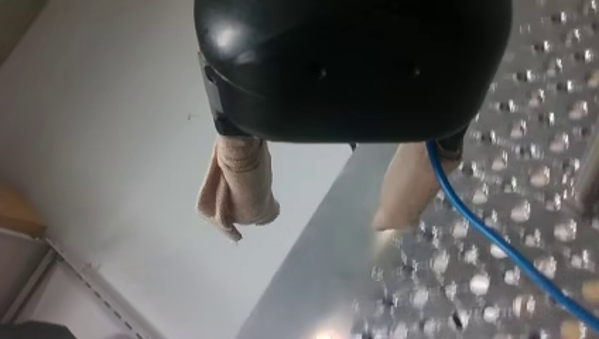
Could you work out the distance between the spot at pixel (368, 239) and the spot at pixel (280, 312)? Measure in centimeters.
6.1 cm
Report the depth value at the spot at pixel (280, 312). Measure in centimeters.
22.9 cm
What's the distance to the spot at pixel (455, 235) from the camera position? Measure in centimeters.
21.0 cm
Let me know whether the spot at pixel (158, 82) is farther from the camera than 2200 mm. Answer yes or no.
no
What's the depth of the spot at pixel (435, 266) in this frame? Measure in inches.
8.2 in
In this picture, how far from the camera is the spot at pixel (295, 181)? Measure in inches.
42.8 in
